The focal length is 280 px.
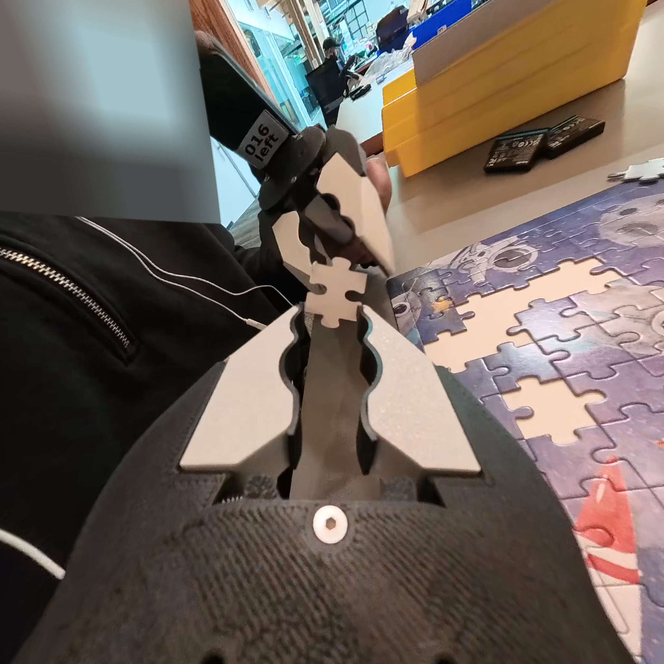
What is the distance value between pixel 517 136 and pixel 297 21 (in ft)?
21.426

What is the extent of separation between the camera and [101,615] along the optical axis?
0.131 feet

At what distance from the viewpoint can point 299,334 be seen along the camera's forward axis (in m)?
0.123

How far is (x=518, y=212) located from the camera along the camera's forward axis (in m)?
0.257

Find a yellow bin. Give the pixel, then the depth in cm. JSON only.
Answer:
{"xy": [503, 72], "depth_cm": 32.9}

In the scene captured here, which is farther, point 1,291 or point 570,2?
point 570,2

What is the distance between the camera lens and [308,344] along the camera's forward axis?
278 mm

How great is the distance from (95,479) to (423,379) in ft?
0.669

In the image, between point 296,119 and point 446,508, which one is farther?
point 296,119

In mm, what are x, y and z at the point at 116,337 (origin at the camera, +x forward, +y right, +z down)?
(203, -157, 4)

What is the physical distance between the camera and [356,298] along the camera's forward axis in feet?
0.936

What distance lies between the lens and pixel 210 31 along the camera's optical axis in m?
1.302

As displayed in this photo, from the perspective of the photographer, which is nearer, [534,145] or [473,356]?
[473,356]

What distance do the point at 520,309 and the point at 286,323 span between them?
0.166 metres

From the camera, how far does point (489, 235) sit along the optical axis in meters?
0.255

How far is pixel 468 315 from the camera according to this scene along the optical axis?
0.674 feet

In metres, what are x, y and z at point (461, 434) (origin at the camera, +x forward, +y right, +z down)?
(0.070, 0.033, 0.026)

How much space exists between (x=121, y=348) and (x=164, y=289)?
6.6 cm
